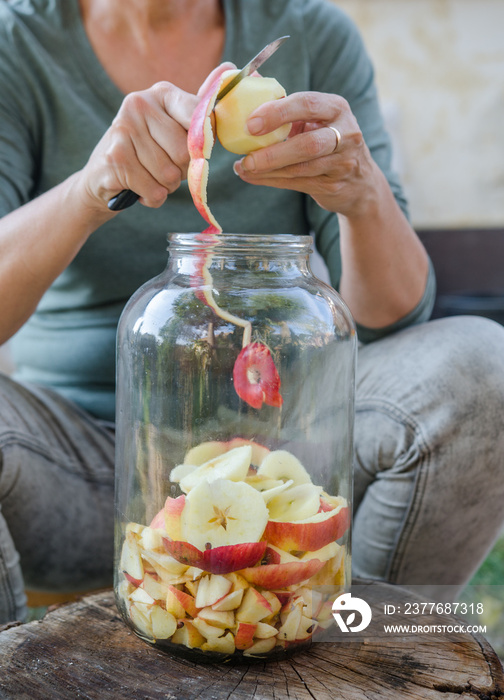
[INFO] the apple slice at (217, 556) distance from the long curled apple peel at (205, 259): 0.232 m
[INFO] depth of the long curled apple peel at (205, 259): 0.890 m
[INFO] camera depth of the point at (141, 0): 1.247 m
